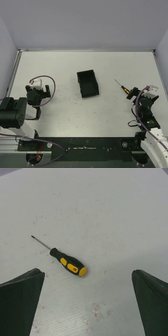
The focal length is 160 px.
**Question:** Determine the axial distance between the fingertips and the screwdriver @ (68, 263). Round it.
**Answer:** approximately 8 cm

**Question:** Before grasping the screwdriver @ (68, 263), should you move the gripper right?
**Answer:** no

